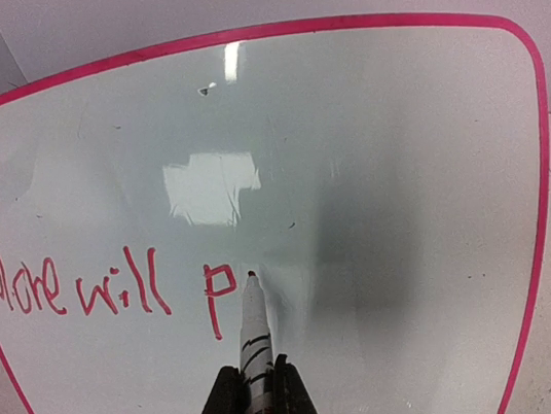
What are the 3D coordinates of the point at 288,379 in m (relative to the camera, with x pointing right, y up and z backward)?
(0.004, -0.043, -0.082)

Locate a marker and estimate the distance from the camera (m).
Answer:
(254, 330), 0.111 m

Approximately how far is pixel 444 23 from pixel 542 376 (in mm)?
300

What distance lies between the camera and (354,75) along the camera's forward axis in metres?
0.137

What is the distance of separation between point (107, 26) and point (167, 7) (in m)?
0.136

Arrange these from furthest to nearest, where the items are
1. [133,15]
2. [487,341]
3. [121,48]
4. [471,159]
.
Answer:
1. [121,48]
2. [133,15]
3. [487,341]
4. [471,159]

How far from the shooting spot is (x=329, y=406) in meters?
0.176

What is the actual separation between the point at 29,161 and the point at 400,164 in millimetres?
183

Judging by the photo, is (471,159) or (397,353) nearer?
(471,159)

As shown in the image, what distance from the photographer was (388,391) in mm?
173

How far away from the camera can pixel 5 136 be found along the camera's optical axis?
0.151m

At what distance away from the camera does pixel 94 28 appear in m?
0.546

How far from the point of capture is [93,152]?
0.151 metres

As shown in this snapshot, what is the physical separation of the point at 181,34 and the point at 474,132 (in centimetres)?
53.6

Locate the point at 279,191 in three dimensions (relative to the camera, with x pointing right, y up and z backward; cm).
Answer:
(0.2, 0.7, -15.1)

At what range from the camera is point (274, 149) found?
0.147m

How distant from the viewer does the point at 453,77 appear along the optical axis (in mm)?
134

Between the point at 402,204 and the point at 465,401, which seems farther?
the point at 465,401
